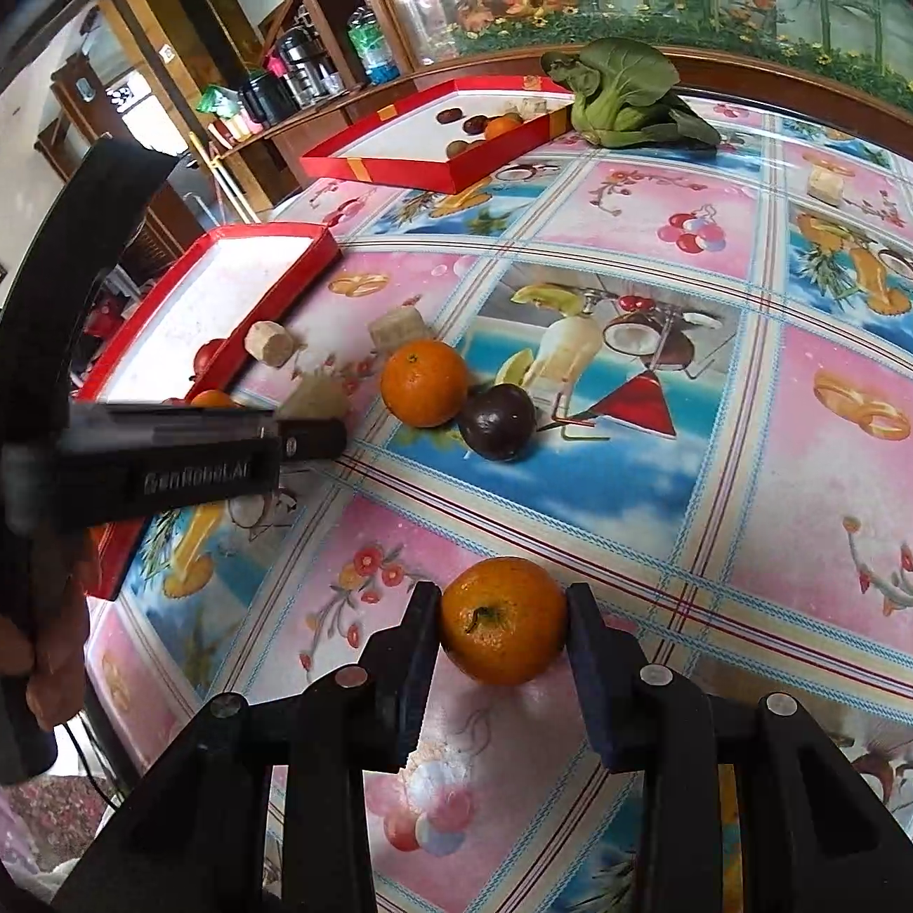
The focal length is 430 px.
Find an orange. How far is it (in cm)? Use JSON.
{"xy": [502, 631], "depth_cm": 9.8}
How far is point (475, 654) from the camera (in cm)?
10.0
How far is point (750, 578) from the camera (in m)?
0.124
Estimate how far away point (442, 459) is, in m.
0.172
